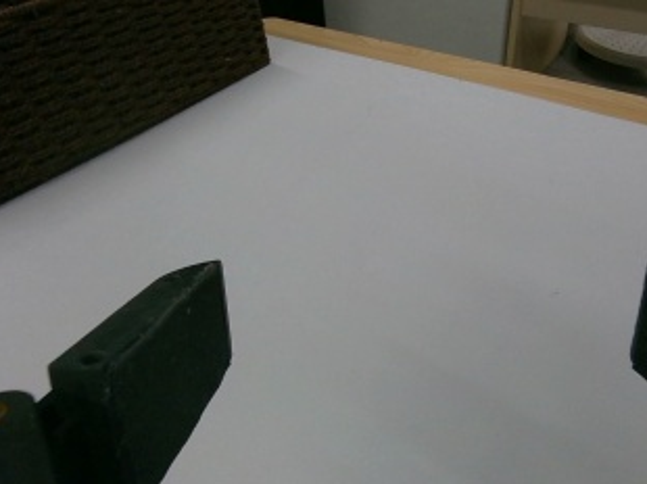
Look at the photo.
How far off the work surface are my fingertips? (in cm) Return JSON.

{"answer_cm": 13}

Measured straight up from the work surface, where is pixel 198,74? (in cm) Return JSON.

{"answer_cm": 3}

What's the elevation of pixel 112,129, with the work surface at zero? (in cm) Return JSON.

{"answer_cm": 2}

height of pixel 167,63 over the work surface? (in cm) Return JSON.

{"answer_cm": 5}

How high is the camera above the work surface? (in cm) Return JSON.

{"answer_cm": 21}

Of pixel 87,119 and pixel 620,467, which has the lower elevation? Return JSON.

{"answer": "pixel 620,467"}

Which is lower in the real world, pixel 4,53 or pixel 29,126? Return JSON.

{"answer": "pixel 29,126"}

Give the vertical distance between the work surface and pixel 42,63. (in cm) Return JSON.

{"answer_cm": 9}

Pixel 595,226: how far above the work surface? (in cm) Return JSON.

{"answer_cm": 0}

